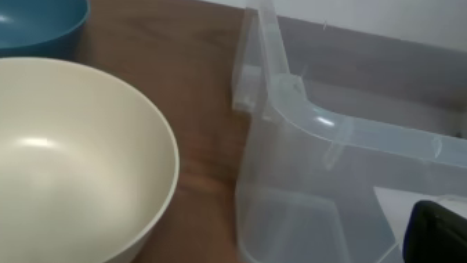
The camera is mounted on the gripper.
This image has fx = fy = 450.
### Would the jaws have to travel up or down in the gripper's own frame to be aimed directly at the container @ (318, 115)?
down

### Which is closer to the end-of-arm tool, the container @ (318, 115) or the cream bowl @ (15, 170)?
the container

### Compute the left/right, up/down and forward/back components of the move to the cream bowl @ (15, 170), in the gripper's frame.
11.2 cm left / 12.3 cm down / 17.0 cm forward

